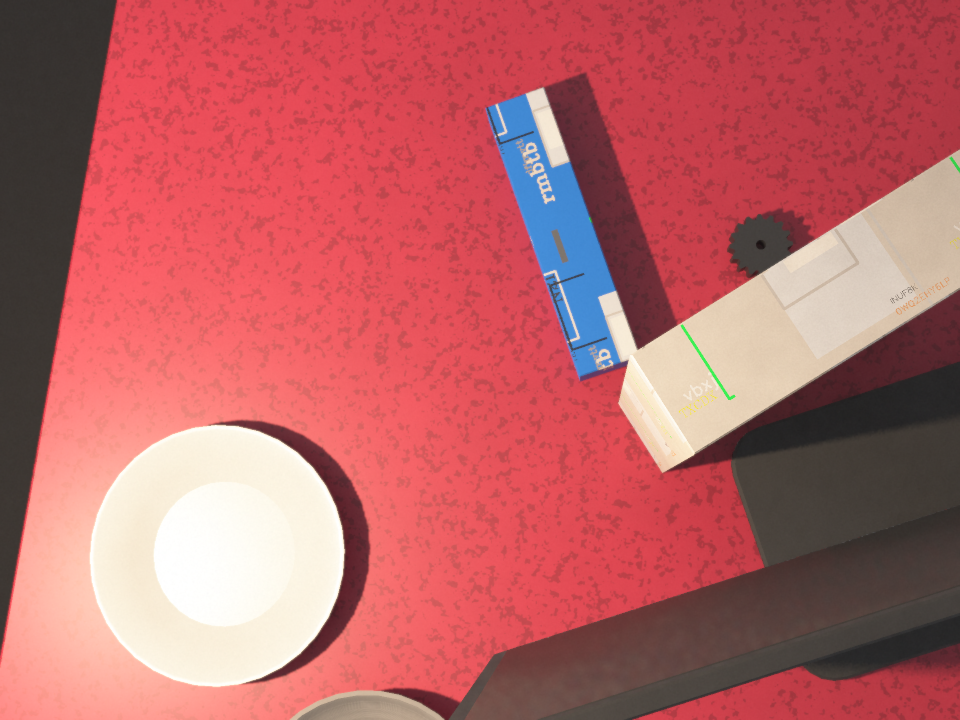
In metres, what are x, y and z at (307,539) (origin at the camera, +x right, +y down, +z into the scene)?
(-0.115, 0.120, 0.912)

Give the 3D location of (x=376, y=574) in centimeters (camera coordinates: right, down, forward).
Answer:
(-6.9, 14.4, 91.5)

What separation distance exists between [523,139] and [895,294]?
34.2 centimetres

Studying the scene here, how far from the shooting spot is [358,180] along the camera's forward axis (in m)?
0.946

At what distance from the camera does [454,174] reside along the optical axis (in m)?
0.941

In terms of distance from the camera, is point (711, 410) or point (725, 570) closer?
point (711, 410)

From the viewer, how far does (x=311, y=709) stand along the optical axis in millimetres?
877

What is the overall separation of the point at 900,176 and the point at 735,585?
13.16 inches

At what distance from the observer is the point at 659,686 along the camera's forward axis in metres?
0.456

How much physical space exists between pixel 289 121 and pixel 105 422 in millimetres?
244

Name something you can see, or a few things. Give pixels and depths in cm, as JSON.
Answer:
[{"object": "gear", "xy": [760, 236], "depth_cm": 90.3}]

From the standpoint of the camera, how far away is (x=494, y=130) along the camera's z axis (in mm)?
905

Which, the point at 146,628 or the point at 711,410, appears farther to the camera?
the point at 146,628

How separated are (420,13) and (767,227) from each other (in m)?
0.283

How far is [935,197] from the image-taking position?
0.629 meters

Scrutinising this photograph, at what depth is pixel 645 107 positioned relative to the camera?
935 mm

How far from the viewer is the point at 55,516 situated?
937mm

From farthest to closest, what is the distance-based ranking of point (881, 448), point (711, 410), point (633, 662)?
point (881, 448) → point (711, 410) → point (633, 662)
